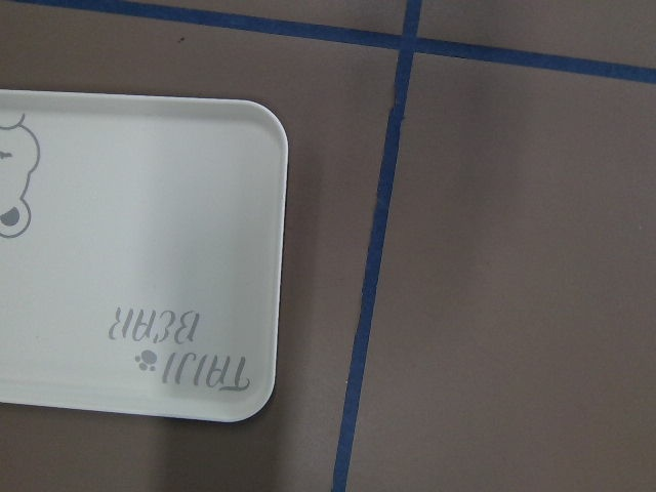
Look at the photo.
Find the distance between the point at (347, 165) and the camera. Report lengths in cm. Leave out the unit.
33.4
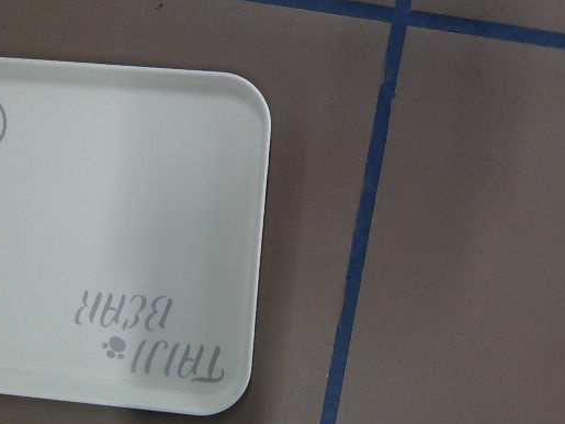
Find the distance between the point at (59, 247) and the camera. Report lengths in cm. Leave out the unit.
35.3
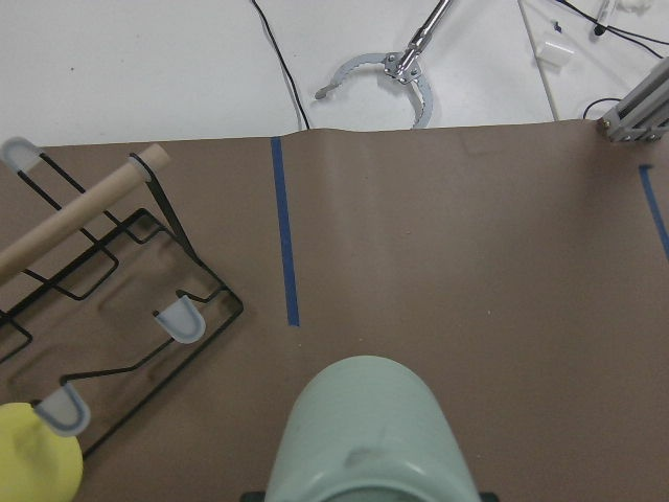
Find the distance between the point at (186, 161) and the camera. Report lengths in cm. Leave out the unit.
47.2
